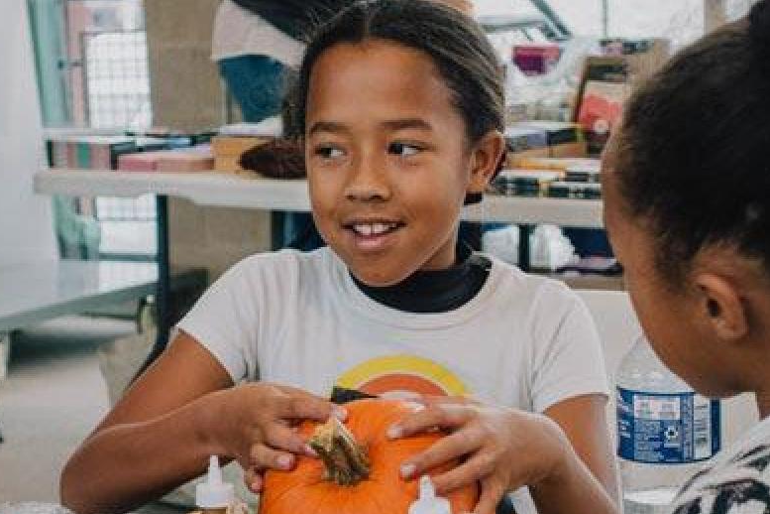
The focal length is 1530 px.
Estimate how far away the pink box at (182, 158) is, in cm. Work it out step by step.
Edge pixels: (157, 162), (214, 157)
Real size ≈ 15.5 cm
Size in pixels = sqrt((214 - 157)^2 + (162 - 157)^2) = 57 px
Distance from the camera = focal length * real size / size in pixels = 1530 * 15.5 / 57 = 416.1 cm
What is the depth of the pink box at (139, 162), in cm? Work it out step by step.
Edge pixels: (116, 162), (157, 162)
Real size ≈ 11.0 cm
Size in pixels = 157 - 116 = 41 px
Distance from the camera = focal length * real size / size in pixels = 1530 * 11.0 / 41 = 410.5 cm
